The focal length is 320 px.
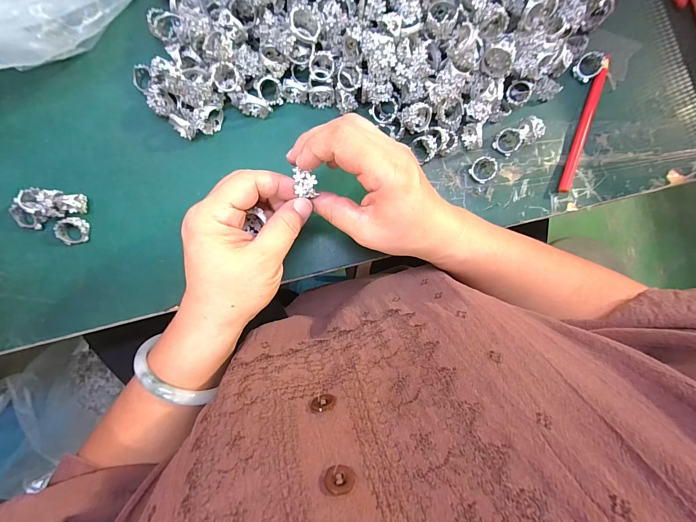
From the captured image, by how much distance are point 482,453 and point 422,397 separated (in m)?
0.03

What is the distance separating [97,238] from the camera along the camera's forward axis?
285 millimetres

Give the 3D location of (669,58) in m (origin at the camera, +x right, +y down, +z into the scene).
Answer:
(0.318, -0.200, 0.312)

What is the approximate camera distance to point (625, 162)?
0.31 meters

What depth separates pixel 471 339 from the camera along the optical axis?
174 mm

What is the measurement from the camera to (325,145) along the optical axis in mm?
192

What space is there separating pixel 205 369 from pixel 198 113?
0.671ft

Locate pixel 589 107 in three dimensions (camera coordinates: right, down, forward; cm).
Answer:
(23.2, -14.8, 30.5)

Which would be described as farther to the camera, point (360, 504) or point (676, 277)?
point (676, 277)

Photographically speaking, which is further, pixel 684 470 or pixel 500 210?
pixel 500 210

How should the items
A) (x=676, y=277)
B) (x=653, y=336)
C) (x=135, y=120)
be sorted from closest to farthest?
(x=653, y=336) → (x=135, y=120) → (x=676, y=277)

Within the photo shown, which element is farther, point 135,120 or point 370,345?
point 135,120

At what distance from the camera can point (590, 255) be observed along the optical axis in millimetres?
995

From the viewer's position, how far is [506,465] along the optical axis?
131mm

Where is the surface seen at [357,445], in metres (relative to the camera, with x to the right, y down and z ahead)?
(0.005, 0.087, 0.151)

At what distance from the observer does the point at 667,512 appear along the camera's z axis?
0.11 m

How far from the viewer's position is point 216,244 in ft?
0.63

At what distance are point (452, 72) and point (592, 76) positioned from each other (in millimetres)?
155

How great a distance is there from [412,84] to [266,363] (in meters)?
0.25

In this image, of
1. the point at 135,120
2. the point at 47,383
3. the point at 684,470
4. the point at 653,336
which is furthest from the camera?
the point at 47,383

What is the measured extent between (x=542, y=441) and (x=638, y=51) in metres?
0.40

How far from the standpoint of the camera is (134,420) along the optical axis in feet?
0.70

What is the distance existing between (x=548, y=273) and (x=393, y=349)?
0.485 ft
